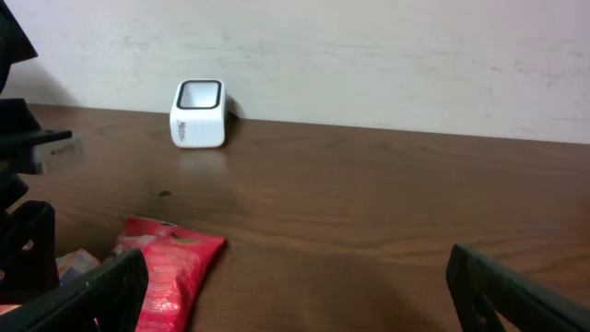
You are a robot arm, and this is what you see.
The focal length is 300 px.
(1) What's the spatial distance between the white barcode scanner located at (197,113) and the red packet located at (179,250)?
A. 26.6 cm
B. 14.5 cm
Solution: A
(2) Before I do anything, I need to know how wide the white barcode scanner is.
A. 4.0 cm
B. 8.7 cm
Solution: B
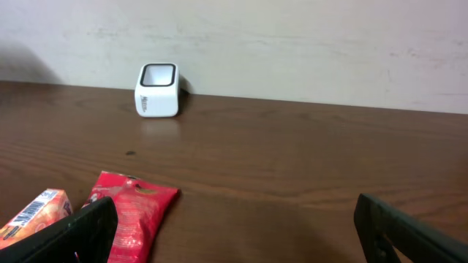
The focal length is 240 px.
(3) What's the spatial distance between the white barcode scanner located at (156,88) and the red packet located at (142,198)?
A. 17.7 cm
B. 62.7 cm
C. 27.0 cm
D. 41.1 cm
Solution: C
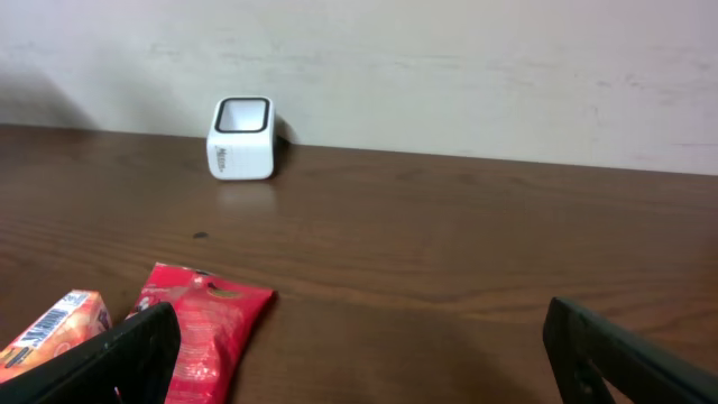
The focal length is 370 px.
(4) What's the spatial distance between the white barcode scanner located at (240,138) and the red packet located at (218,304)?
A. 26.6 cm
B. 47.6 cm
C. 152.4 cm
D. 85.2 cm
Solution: A
